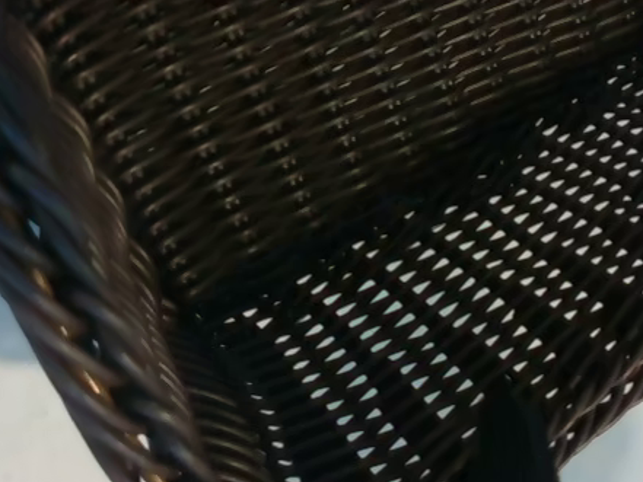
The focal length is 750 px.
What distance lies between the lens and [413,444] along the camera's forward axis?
18.7cm

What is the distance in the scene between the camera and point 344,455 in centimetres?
18.8

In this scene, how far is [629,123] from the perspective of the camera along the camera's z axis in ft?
0.840

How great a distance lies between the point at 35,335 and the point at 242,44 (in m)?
0.108

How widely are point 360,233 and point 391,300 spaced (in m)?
0.029

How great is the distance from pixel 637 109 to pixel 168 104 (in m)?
0.164

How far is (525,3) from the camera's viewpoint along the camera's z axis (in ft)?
0.824

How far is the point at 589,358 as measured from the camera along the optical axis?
19.2 centimetres

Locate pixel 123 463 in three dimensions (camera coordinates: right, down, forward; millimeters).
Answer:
(-34, 38, 135)

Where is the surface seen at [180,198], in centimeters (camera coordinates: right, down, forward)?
(-3.9, -1.2, 21.1)

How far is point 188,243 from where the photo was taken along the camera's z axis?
216 mm

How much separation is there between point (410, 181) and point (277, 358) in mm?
74

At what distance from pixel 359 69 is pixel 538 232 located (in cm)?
7.4

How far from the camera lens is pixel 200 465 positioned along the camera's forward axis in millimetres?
142

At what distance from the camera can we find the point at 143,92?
7.74 inches

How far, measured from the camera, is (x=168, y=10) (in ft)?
0.633

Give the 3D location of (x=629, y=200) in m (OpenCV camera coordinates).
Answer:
(0.095, -0.013, 0.230)

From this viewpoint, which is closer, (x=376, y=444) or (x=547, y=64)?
(x=376, y=444)

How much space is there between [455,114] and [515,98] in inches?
1.05

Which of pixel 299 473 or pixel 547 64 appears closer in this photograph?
pixel 299 473
